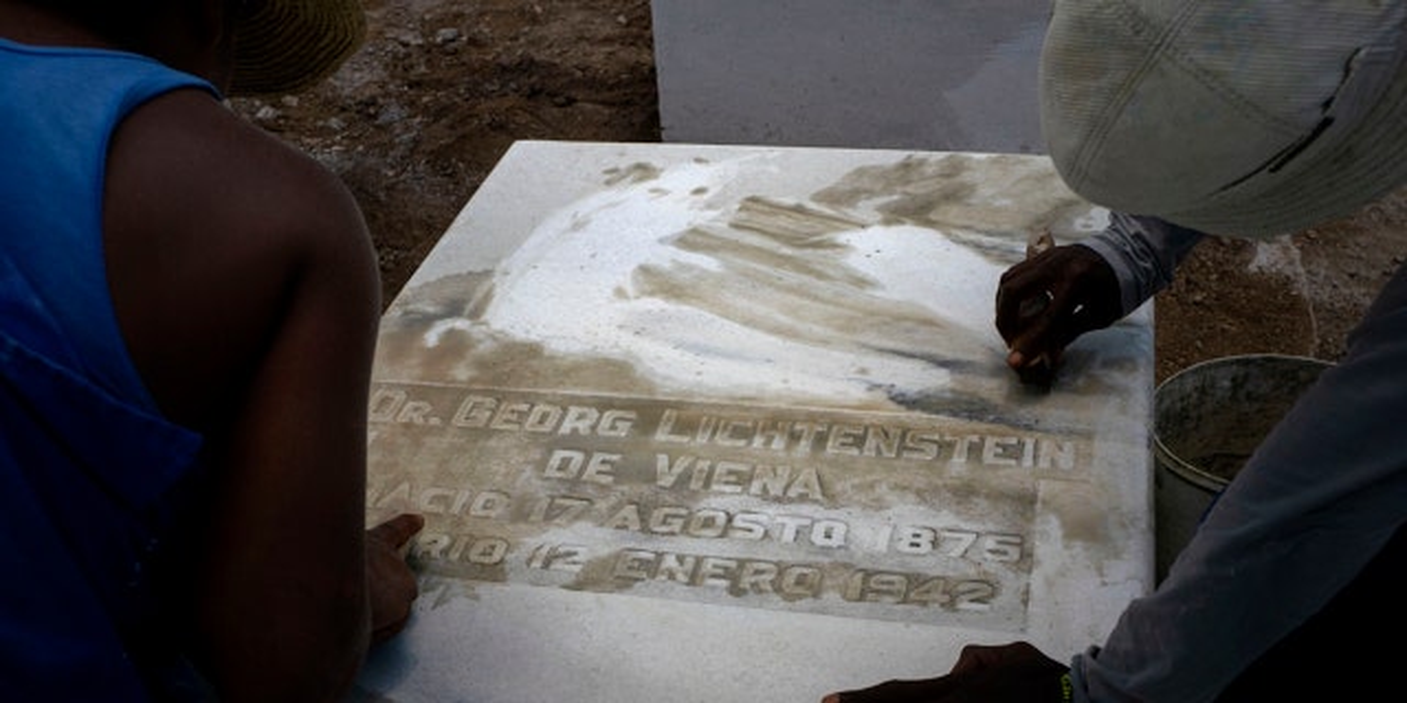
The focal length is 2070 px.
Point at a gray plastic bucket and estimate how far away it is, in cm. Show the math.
Pixel: (1214, 433)
Edge pixels: (1155, 572), (1269, 354)
Span in the image = √((1269 − 1155)² + (572 − 354)²) = 246 px
Real span ≈ 30.0 cm
Depth = focal length × real span ÷ span in the image = 2070 × 30.0 ÷ 246 = 252.4 cm
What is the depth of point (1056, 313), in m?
2.167
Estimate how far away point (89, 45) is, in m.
1.539
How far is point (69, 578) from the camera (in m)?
1.545
